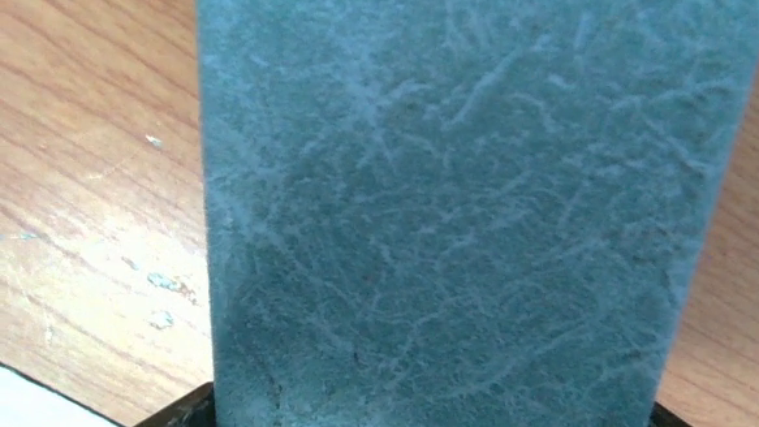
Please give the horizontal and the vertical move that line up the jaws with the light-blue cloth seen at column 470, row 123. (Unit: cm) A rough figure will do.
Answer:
Roughly 1 cm right and 6 cm up.
